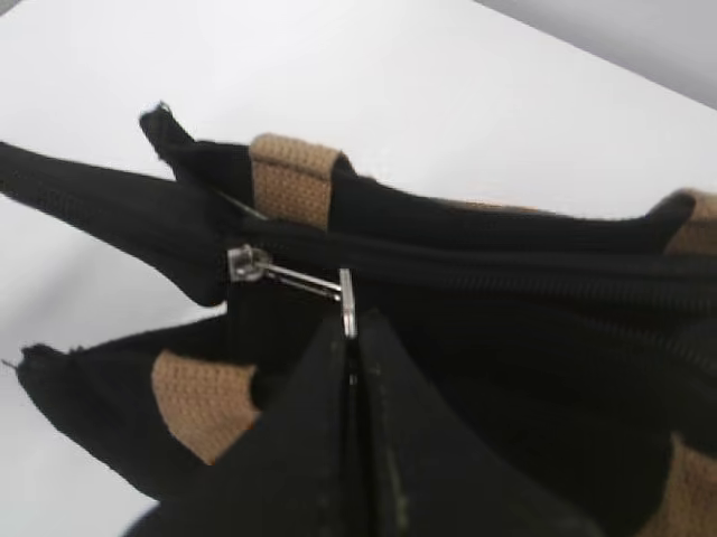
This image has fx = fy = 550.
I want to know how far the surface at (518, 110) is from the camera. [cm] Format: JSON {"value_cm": 38.5}
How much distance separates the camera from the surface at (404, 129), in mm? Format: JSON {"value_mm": 396}
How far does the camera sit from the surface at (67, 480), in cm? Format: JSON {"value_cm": 32.5}
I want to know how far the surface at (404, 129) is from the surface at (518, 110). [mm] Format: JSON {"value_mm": 79}
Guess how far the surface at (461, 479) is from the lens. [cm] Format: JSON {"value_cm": 6.5}
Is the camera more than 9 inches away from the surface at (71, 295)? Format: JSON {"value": true}
